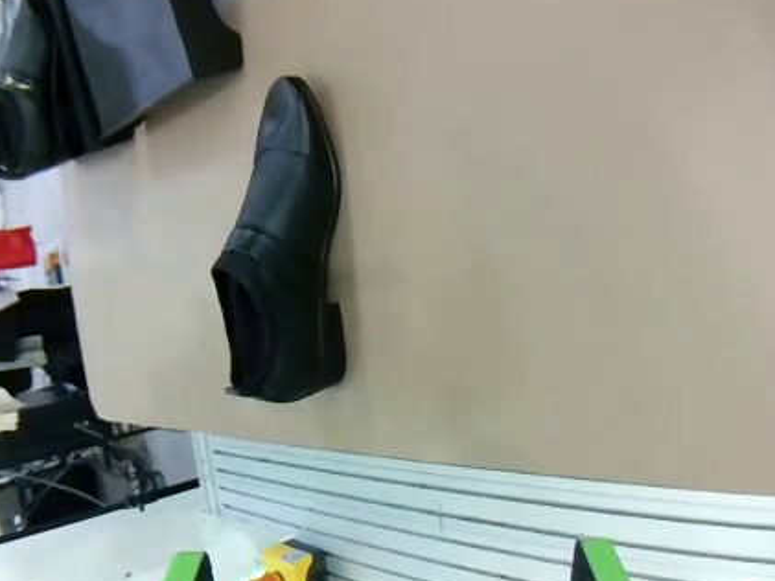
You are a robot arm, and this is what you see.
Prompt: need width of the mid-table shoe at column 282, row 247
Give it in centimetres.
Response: 8.8

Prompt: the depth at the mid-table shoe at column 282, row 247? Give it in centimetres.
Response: 50.6

